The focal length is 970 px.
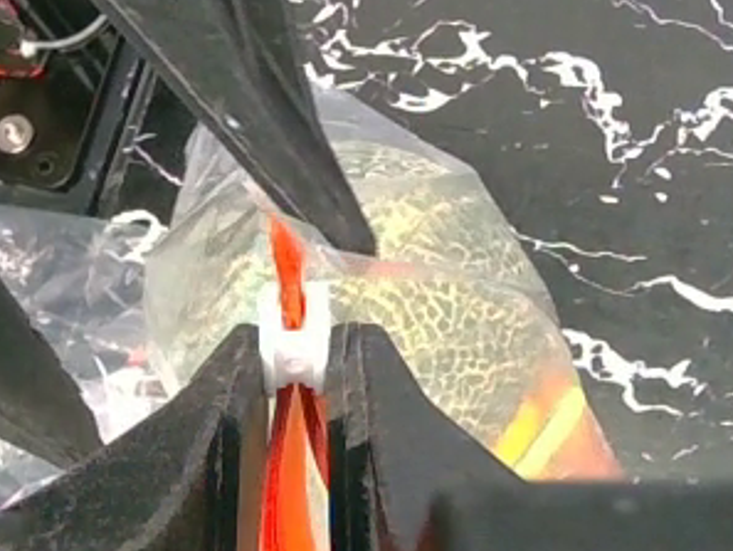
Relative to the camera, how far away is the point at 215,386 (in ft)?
0.367

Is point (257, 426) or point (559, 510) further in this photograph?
point (257, 426)

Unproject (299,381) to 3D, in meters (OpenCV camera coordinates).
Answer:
(-0.009, 0.014, 0.131)

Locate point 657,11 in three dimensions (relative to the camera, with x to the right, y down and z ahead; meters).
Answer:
(0.144, -0.130, 0.474)

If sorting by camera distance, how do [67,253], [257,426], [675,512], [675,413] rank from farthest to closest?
[67,253]
[675,413]
[257,426]
[675,512]

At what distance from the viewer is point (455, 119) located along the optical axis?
468 mm

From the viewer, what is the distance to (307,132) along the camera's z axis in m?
0.158

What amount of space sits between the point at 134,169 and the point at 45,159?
4.4 centimetres

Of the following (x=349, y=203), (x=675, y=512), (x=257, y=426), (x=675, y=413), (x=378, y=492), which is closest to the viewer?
(x=675, y=512)

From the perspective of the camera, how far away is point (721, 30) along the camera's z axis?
1.537 feet

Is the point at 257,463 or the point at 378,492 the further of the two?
the point at 257,463

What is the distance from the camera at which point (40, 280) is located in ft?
1.520

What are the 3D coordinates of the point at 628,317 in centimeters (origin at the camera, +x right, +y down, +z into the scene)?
(11.7, 1.8, 43.7)

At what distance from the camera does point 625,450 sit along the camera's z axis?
423 millimetres

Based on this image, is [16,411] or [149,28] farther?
[16,411]

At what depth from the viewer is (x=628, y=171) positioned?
0.454 m

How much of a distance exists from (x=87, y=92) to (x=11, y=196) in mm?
64

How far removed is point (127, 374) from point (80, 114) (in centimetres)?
13.7

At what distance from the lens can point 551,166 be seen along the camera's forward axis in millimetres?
458

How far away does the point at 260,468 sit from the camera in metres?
0.135

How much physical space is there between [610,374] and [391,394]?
0.341 metres

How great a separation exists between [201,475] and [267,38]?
0.105m
